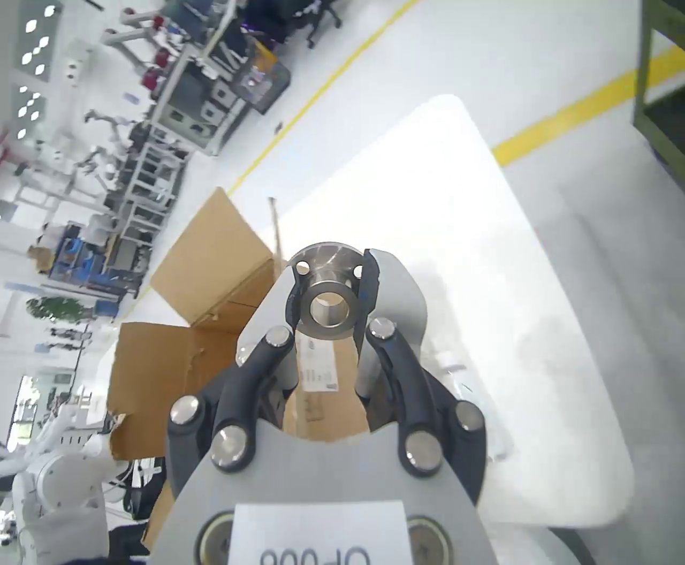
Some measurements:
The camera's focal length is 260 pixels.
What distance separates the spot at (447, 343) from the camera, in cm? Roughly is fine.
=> 32cm
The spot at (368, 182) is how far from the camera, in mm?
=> 496mm
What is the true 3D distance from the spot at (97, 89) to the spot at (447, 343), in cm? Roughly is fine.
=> 657cm
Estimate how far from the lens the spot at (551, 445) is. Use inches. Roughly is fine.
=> 9in
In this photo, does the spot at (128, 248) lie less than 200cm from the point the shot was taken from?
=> no
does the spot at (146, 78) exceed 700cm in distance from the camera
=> no
